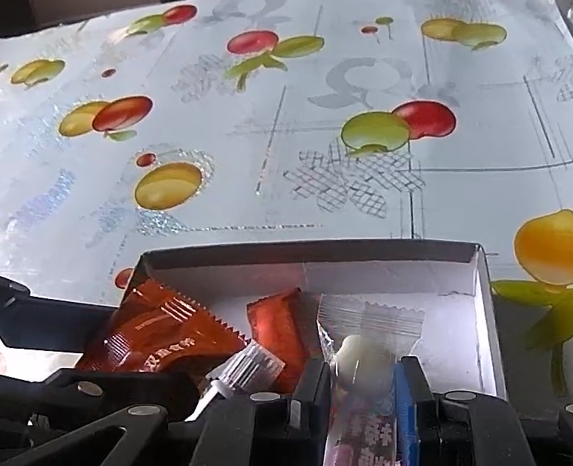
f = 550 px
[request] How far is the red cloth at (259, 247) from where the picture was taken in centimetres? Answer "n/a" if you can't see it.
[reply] n/a
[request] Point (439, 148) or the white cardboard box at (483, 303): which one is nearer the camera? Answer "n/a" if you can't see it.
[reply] the white cardboard box at (483, 303)
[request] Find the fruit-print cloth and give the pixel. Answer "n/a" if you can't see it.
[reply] (279, 117)
